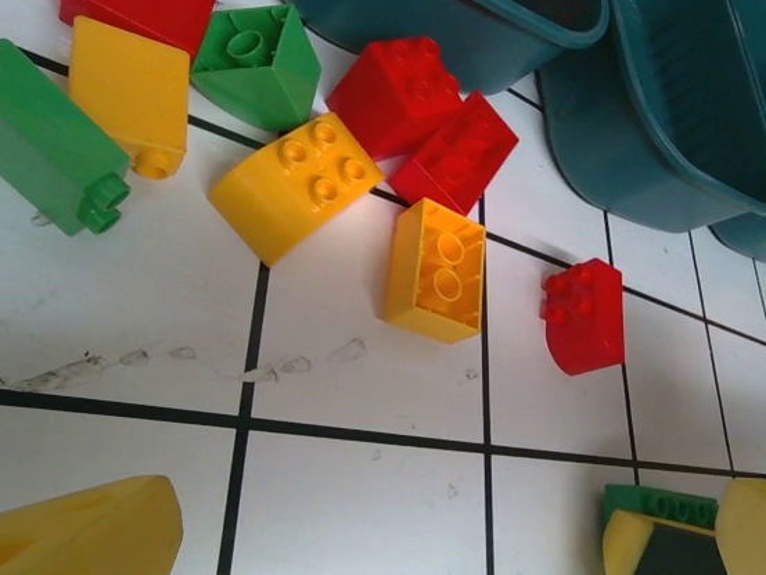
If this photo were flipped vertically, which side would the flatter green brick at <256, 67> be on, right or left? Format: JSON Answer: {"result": "left"}
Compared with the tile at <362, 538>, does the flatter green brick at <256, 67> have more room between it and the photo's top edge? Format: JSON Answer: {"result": "no"}
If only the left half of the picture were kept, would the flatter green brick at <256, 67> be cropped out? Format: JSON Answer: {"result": "no"}
